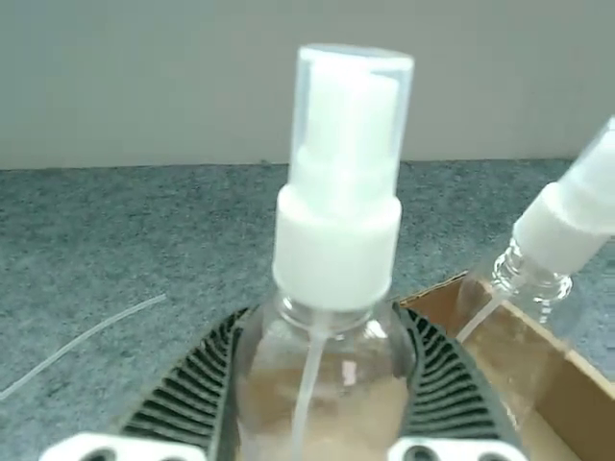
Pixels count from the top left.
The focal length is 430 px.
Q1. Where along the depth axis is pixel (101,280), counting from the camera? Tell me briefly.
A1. 27.6 cm, roughly.

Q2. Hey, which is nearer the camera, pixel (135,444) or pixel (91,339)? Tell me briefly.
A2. Pixel (135,444), it seems.

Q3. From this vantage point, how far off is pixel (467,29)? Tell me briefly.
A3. Pixel (467,29) sits about 31.0 cm away.

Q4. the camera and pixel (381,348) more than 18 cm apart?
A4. Nope

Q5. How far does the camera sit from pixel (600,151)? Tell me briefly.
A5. Somewhere near 11.2 cm.

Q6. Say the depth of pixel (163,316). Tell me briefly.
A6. Roughly 25.5 cm from the viewpoint.

